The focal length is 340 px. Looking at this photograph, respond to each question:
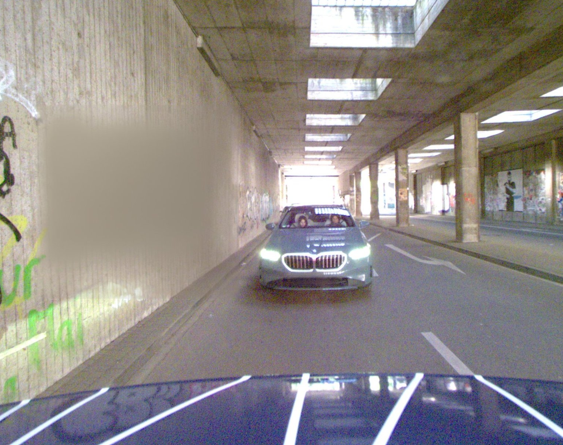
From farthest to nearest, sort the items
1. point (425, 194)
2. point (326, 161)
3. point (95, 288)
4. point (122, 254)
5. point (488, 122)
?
1. point (425, 194)
2. point (326, 161)
3. point (488, 122)
4. point (122, 254)
5. point (95, 288)

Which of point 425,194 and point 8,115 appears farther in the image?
point 425,194

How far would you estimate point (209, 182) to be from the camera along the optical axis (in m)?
7.79

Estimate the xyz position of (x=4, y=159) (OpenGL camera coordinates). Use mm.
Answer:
(-1990, 464, -2572)

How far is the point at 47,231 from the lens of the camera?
9.71 ft

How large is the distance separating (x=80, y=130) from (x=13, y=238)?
1.24m

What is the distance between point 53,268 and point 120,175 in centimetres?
140

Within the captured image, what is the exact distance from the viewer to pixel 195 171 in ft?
22.2

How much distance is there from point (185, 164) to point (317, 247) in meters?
2.82

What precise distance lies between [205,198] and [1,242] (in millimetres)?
4943

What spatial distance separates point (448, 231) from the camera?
16.0 metres

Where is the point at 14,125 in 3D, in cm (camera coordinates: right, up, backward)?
(-198, 73, -263)

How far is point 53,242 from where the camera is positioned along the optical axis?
3.03 m

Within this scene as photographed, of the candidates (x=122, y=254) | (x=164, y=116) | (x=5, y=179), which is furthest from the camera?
(x=164, y=116)

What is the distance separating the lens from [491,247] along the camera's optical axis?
969 centimetres

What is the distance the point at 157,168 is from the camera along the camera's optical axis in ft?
16.7

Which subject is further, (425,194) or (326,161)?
(425,194)

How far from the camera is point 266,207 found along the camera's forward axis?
1907cm

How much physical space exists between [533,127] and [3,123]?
1883 cm

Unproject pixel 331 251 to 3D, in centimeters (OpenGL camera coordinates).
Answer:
(80, -45, -525)

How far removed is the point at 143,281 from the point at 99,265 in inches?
38.9

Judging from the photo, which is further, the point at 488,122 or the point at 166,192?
the point at 488,122

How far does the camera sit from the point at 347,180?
37391mm
